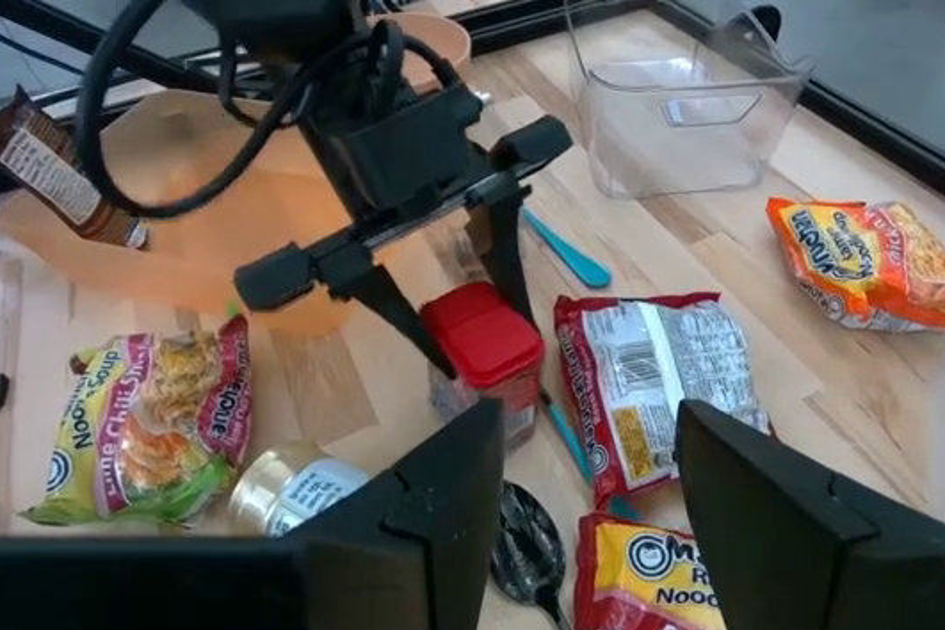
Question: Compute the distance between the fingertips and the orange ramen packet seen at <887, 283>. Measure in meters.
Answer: 0.337m

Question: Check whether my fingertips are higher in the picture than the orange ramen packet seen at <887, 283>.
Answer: no

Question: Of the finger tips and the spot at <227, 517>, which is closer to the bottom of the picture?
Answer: the spot at <227, 517>

